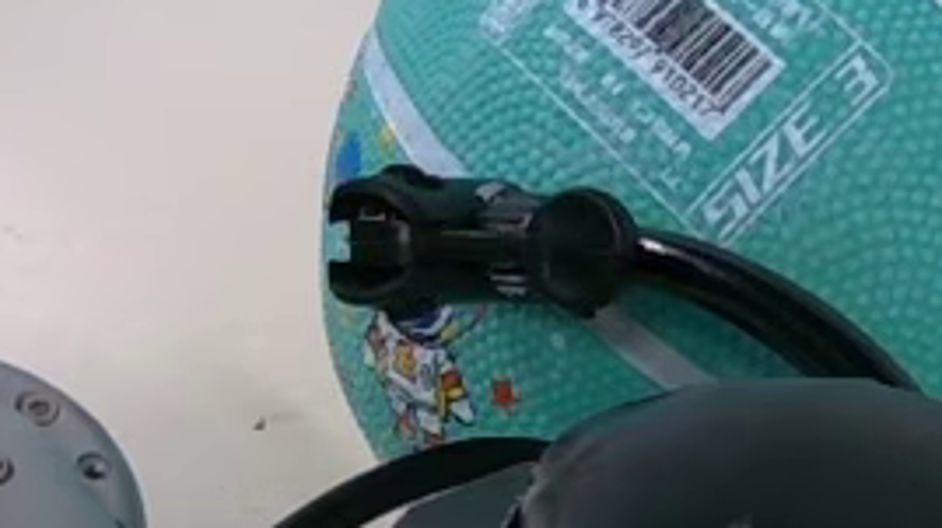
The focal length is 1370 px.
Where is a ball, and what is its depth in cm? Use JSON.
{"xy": [828, 12], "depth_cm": 20.7}
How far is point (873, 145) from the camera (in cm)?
20.5
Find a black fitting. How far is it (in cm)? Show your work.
Position in the image: (432, 239)
Endpoints: (348, 241), (635, 241)
Apparent size = 635 - 348 = 287 px
True size ~ 4.1 cm
Depth = focal length * true size / apparent size = 1370 * 4.1 / 287 = 19.6 cm
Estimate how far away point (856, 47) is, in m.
0.206
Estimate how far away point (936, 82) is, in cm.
20.6
